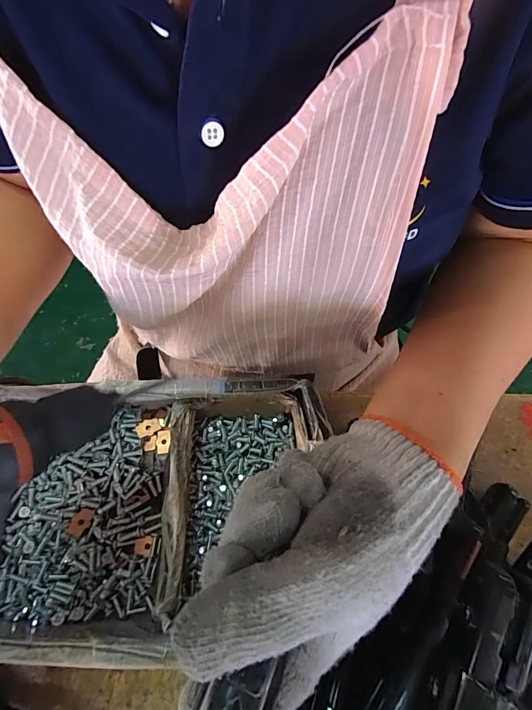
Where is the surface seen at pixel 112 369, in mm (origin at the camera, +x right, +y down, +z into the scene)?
(-191, 17, 461)

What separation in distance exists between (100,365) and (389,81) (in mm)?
450

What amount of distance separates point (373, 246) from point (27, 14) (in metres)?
0.172

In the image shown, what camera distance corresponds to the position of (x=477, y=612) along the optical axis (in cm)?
15.8

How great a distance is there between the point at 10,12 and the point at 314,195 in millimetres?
140

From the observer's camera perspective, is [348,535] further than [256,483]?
No

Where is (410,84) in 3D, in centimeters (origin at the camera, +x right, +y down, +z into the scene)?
(5.3, -9.9, 13.7)

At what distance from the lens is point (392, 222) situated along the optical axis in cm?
17.5

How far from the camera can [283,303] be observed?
228mm

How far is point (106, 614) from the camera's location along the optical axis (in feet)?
0.879

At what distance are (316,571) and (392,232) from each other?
0.152 m

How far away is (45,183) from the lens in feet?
0.567

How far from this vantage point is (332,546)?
0.147 m

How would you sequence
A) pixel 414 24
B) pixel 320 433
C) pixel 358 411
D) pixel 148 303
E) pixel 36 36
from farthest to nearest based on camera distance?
pixel 358 411, pixel 320 433, pixel 148 303, pixel 36 36, pixel 414 24

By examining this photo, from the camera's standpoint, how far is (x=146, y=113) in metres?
0.168

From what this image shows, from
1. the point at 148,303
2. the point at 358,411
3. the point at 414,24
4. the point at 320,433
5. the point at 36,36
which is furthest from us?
the point at 358,411

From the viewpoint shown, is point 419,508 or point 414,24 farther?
point 419,508

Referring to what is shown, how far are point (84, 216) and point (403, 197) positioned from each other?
14.5 cm

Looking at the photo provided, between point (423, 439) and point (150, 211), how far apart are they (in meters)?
0.175

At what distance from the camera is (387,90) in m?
0.143

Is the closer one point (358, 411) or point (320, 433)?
point (320, 433)

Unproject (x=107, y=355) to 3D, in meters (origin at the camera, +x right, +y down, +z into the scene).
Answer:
(-0.209, 0.001, 0.491)

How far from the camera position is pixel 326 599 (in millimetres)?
141
